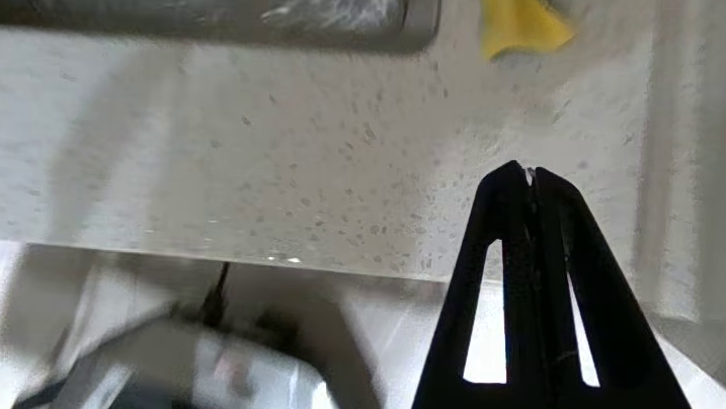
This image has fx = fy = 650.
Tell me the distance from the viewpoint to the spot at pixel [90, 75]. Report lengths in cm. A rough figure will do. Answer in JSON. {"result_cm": 34}
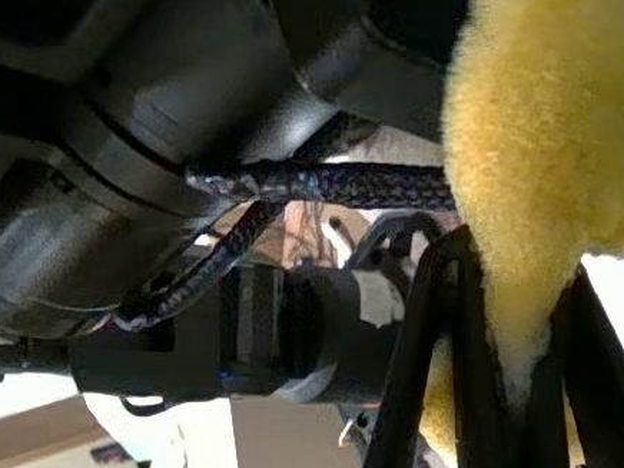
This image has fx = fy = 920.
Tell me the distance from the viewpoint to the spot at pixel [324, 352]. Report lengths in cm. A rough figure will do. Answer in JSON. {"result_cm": 53}
